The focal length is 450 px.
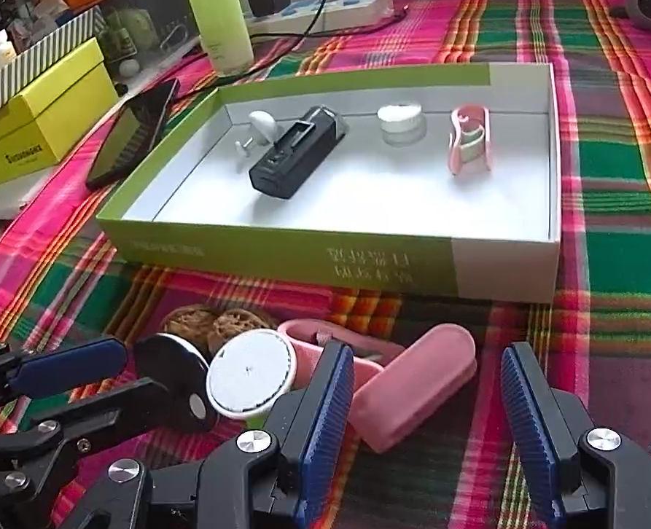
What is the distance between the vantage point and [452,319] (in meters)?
0.170

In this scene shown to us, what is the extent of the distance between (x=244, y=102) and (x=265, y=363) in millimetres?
239

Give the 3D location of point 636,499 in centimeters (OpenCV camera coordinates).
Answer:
(4.8, 4.0, 5.3)

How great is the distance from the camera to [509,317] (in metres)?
0.162

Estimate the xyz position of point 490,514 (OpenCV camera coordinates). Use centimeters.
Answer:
(4.7, 8.0, 11.8)

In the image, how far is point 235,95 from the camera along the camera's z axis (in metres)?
0.321

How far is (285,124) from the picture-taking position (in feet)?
1.044

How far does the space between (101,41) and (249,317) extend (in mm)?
667

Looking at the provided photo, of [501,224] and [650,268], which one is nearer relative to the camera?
[650,268]

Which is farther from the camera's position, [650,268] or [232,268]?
[232,268]

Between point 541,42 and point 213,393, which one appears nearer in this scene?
point 213,393

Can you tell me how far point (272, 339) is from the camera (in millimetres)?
152

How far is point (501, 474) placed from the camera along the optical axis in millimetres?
125

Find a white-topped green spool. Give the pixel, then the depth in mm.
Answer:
(252,374), 144 mm

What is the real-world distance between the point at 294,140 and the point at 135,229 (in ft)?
0.347

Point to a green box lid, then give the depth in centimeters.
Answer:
(310, 257), 18.7 centimeters

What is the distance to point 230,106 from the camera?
0.331 metres

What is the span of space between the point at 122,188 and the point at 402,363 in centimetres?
20.6

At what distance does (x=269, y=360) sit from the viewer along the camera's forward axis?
14.6cm
